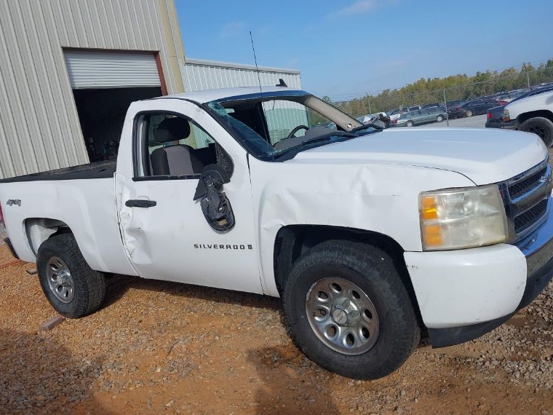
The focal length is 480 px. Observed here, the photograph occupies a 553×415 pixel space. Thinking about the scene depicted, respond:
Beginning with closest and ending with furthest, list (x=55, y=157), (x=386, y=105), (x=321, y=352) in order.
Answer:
(x=321, y=352) → (x=55, y=157) → (x=386, y=105)

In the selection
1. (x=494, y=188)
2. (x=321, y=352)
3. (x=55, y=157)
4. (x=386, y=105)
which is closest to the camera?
(x=494, y=188)

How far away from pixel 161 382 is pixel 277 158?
1.77 metres

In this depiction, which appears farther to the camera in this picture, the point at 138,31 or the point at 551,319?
the point at 138,31

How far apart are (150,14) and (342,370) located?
15097 millimetres

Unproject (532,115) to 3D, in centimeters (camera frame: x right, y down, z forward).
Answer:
(575, -207, 1095)

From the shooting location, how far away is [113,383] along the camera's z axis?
3.43m

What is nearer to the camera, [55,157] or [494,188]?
[494,188]

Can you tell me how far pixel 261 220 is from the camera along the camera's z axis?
318 cm

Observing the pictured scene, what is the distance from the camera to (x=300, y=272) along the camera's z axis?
304 centimetres

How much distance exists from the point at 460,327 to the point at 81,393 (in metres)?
2.57

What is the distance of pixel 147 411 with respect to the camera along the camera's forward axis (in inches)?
120

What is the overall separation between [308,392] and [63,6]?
13.4m

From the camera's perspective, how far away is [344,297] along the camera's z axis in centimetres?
298

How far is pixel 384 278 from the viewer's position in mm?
2743

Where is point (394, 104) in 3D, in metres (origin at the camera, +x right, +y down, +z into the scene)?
(7.09, -6.22, 29.24)

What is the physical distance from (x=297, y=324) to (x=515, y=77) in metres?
22.7

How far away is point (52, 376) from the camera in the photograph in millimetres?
3645

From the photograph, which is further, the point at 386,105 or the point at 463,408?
the point at 386,105

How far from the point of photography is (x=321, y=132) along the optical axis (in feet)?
13.4

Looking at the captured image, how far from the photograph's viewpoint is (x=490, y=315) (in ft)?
8.45

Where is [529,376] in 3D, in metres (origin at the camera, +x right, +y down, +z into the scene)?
(1.51, 1.01, 2.90)

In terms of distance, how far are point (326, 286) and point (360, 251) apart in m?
0.33
